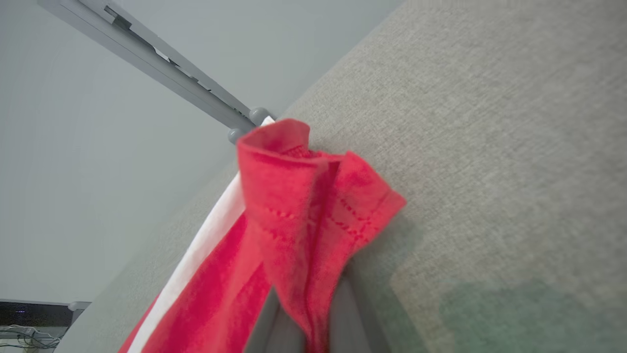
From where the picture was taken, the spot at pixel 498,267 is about 77 mm away.
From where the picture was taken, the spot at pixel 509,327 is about 70 mm away.
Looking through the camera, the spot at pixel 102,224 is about 624 mm away.
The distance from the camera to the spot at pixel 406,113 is 125 mm.
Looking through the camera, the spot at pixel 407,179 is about 109 mm away.
